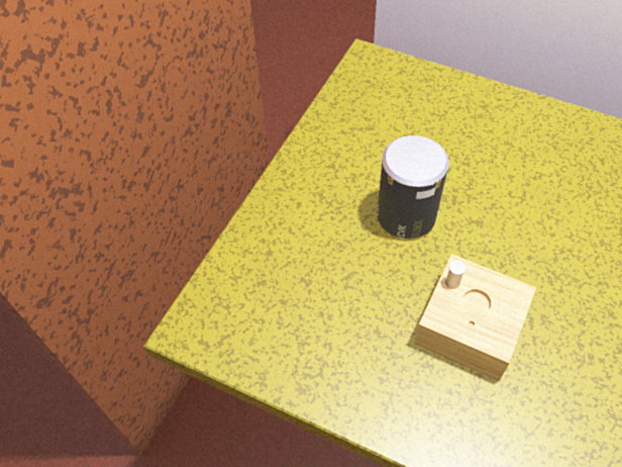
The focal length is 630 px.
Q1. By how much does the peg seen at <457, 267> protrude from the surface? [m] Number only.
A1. 0.031

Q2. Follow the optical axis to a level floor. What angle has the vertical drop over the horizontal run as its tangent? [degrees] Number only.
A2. 55

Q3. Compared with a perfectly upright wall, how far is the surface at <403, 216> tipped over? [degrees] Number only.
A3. 0

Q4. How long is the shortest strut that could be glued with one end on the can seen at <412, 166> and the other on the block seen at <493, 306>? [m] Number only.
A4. 0.057

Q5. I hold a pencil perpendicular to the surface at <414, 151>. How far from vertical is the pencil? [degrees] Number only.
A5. 0

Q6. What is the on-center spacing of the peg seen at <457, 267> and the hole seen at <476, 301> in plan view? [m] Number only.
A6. 0.032

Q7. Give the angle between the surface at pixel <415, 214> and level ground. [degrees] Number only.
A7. 90

